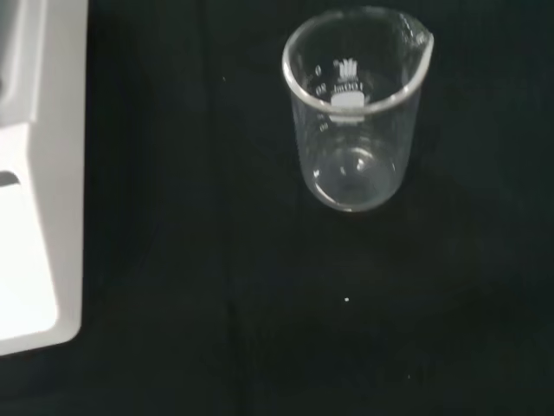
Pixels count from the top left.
As seen in the photo, which lies farther from the camera: the spot at pixel 132,282 or the spot at pixel 198,55?
That would be the spot at pixel 198,55.
Give the depth of the spot at pixel 452,222 relative to the camera.
I'd estimate 23.7 cm.
I need to know: is the spot at pixel 73,173 over 11 cm from the camera? Yes or no?
yes
